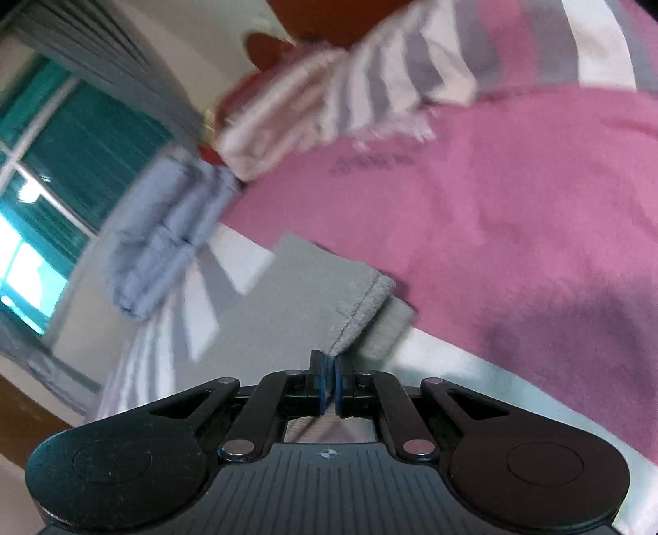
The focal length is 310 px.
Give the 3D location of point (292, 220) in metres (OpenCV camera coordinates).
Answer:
(-0.050, -0.080, 0.377)

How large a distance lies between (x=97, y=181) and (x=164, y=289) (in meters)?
1.197

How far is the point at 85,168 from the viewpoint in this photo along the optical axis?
4.105ft

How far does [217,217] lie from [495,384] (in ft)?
2.698

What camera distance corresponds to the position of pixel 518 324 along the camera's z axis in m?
0.115

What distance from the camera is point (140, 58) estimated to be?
3.613ft

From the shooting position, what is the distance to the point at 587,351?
0.085 m

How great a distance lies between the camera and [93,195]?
4.311 feet

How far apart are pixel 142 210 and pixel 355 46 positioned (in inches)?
30.74

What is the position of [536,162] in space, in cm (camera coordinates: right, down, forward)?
(13.2, -7.9, 15.5)

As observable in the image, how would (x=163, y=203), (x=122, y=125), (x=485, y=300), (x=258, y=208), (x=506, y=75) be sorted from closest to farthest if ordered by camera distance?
(x=485, y=300), (x=506, y=75), (x=258, y=208), (x=163, y=203), (x=122, y=125)

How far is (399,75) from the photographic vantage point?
1.149 ft

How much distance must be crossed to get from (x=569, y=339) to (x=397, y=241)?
0.136 m

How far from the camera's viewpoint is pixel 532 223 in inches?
5.37

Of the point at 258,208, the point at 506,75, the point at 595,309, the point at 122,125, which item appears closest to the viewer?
the point at 595,309

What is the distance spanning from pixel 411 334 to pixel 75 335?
1.988m

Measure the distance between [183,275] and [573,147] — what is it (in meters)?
0.811

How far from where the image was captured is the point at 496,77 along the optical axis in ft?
0.786

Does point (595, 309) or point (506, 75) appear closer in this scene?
point (595, 309)

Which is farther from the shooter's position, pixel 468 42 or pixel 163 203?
pixel 163 203

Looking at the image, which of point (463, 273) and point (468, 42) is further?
point (468, 42)

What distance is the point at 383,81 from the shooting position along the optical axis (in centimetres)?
38.5

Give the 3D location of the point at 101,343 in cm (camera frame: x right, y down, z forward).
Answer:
(-137.2, 34.7, 141.7)
